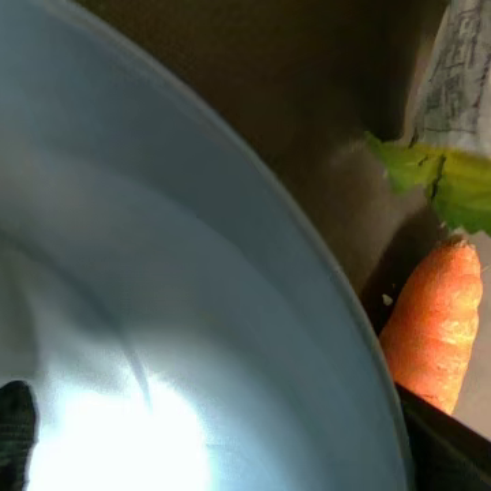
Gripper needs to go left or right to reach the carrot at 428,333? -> right
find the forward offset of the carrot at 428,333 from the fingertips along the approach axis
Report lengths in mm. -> 11 mm
